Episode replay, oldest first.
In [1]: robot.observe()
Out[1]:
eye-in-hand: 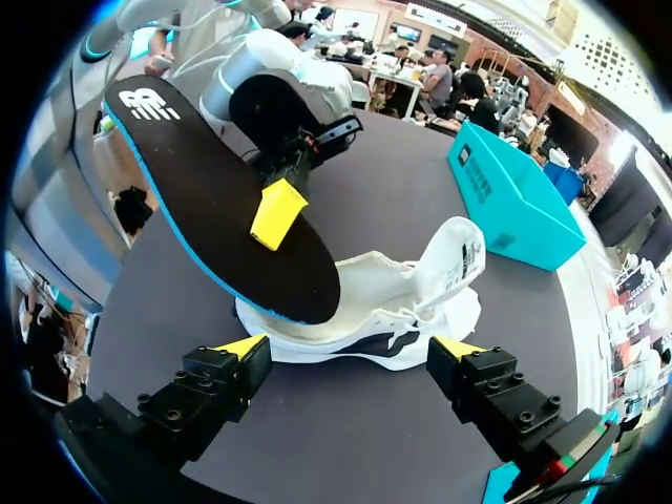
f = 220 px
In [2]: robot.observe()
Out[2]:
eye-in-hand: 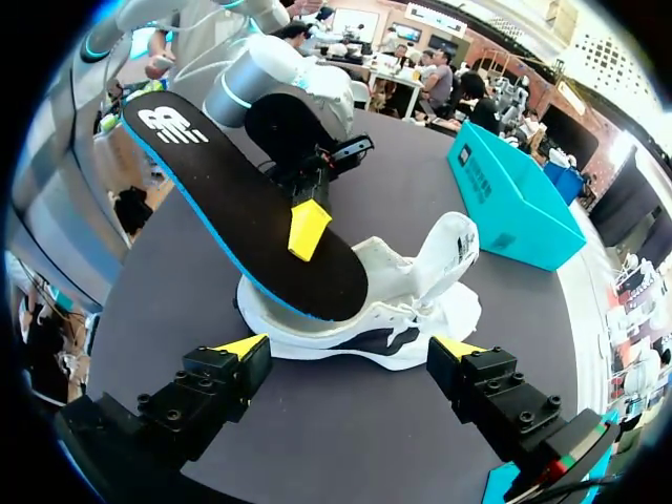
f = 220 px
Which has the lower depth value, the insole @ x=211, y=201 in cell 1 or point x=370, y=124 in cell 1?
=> the insole @ x=211, y=201 in cell 1
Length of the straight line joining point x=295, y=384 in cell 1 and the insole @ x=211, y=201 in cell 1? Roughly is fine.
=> 208 mm
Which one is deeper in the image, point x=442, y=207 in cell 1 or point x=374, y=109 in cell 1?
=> point x=374, y=109 in cell 1
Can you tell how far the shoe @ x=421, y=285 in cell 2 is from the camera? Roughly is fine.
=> 199 mm
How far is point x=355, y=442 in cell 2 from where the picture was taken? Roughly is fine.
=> 186 mm
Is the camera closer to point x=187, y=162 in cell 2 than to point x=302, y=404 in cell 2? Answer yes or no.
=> yes
